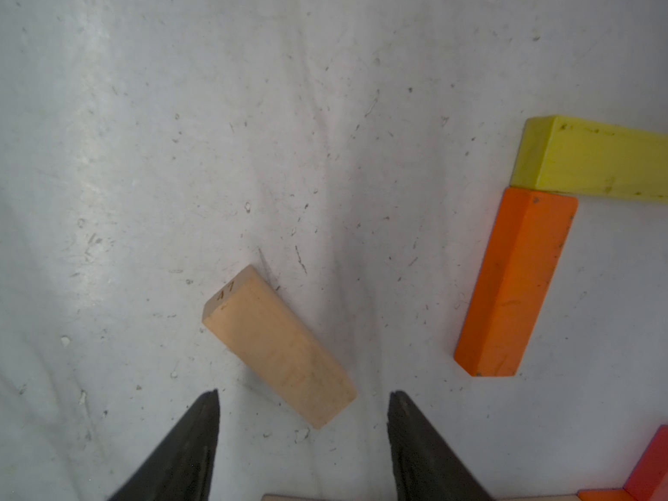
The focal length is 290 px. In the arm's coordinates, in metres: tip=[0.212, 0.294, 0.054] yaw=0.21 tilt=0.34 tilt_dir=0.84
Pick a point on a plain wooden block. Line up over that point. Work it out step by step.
Plain wooden block: pixel (278, 346)
Going straight down, the gripper lands at: (288, 356)
Error right in the picture: about -0.004 m
Error up in the picture: about 0.005 m
Picture right, in the arm's axes = (cos(yaw), sin(yaw)) = (cos(0.21), sin(0.21)) = (0.978, 0.208)
Picture up, in the arm's axes = (-sin(yaw), cos(yaw)) = (-0.208, 0.978)
Move = error right * picture right + error up * picture up = -0.004 * (0.978, 0.208) + 0.005 * (-0.208, 0.978) = (-0.005, 0.004) m
Target = tip + move = (0.212, 0.294) + (-0.005, 0.004) = (0.207, 0.298) m
Length of the move = sqrt((-0.005)^2 + 0.004^2) = 0.006 m
Lined up before moving (within 0.02 m)? 0.006 < 0.02, so yes
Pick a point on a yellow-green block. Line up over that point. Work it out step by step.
Yellow-green block: pixel (604, 163)
Going straight down, the gripper lands at: (288, 356)
Error right in the picture: about 0.144 m
Error up in the picture: about 0.073 m
Picture right, in the arm's axes = (cos(yaw), sin(yaw)) = (cos(0.21), sin(0.21)) = (0.978, 0.208)
Picture up, in the arm's axes = (-sin(yaw), cos(yaw)) = (-0.208, 0.978)
Move = error right * picture right + error up * picture up = 0.144 * (0.978, 0.208) + 0.073 * (-0.208, 0.978) = (0.126, 0.101) m
Target = tip + move = (0.212, 0.294) + (0.126, 0.101) = (0.338, 0.395) m
Length of the move = sqrt(0.126^2 + 0.101^2) = 0.161 m
Lined up before moving (within 0.02 m)? 0.161 >= 0.02, so no
